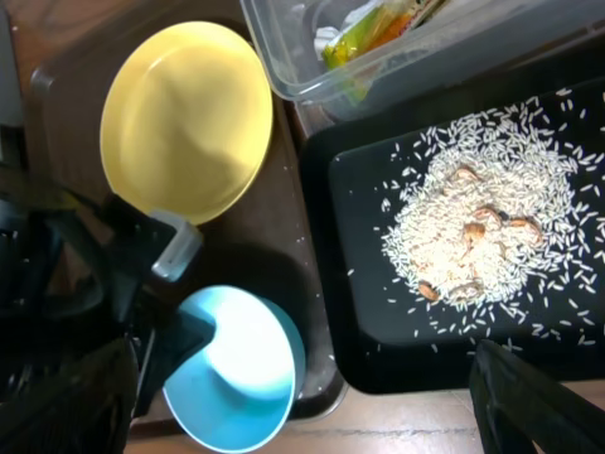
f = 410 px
(1) where is the yellow plate at x=185, y=121 relative to the dark brown serving tray at x=256, y=256 in camera left/right, up/down, forward/back terms?
[a] right: 0.069 m / up: 0.123 m / forward: 0.030 m [b] left: 0.069 m / up: 0.123 m / forward: 0.030 m [c] right: 0.069 m / down: 0.123 m / forward: 0.030 m [d] left: 0.069 m / down: 0.123 m / forward: 0.030 m
Solution: b
(2) The light blue bowl at x=233, y=386: move left or right to align with the gripper?
[a] right [b] left
Solution: a
(3) To drag the yellow plate at x=185, y=121 across to the light blue bowl at x=233, y=386, does it go up or down in the image?
[a] down [b] up
Solution: a
(4) gripper goes 0.1 m forward, fingertips short of the light blue bowl at x=233, y=386?
[a] No [b] Yes
Solution: b
